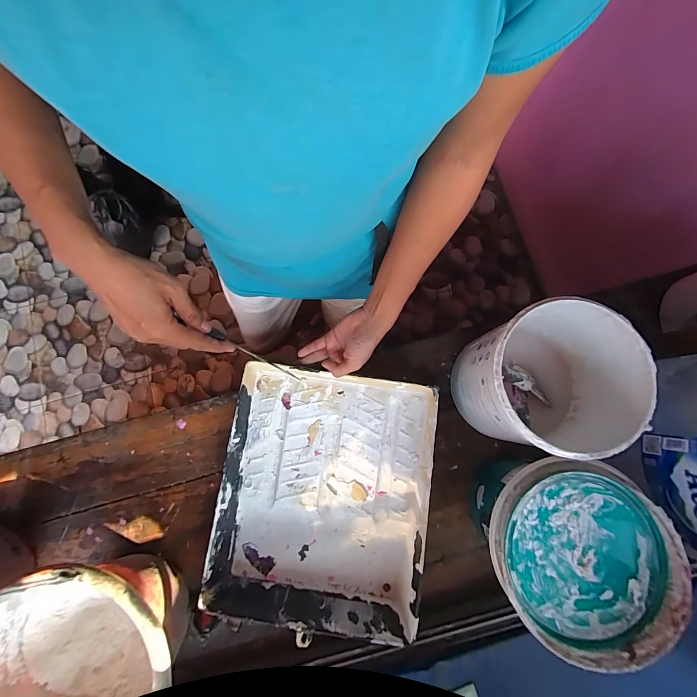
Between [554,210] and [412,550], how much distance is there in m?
1.29

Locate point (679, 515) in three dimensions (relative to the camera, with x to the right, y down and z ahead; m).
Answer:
(0.363, 0.182, 0.372)

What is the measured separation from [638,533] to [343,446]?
349 millimetres

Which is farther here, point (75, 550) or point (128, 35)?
point (75, 550)

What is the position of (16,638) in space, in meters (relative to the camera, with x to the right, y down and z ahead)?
(-0.408, 0.356, 0.416)

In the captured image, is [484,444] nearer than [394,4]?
No

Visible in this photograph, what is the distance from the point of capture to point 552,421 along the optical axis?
503 mm

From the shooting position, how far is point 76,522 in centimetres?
52.8

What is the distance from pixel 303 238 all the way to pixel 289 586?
50.1 centimetres

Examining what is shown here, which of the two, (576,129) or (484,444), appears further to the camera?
(576,129)

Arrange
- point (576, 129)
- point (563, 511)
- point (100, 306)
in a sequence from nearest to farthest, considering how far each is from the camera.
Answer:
1. point (563, 511)
2. point (576, 129)
3. point (100, 306)

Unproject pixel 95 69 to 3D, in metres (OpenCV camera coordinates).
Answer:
(-0.117, -0.129, 0.157)

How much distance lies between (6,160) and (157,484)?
454mm

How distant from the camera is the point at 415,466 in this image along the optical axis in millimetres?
503

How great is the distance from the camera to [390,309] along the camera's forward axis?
438mm

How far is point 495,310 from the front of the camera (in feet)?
4.29

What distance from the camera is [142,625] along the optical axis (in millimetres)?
363

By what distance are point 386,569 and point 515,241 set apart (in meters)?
1.34

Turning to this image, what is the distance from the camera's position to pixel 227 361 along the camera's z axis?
128.8 centimetres

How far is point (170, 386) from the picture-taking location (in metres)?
1.26

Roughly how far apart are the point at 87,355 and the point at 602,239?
6.107ft

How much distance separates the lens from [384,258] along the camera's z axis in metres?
0.43

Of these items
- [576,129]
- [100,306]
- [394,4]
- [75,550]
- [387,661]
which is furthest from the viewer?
[100,306]
